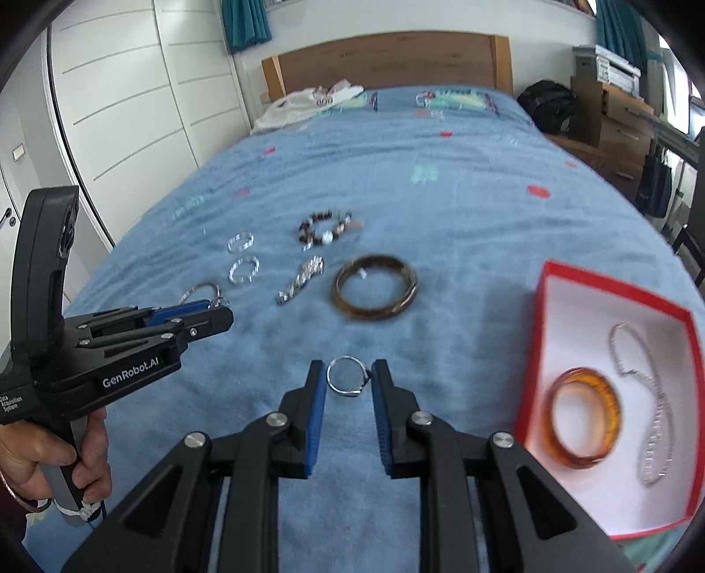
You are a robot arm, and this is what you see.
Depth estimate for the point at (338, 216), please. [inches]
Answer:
The camera is 13.5 inches from the point at (338, 216).
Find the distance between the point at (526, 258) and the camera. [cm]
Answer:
Looks like 23.7 centimetres.
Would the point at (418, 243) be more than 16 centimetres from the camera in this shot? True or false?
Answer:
true
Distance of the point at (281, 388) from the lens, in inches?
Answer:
Roughly 7.5 inches.
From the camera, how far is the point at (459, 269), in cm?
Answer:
Close to 23.9 centimetres.
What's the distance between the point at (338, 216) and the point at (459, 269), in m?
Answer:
approx 0.176 metres
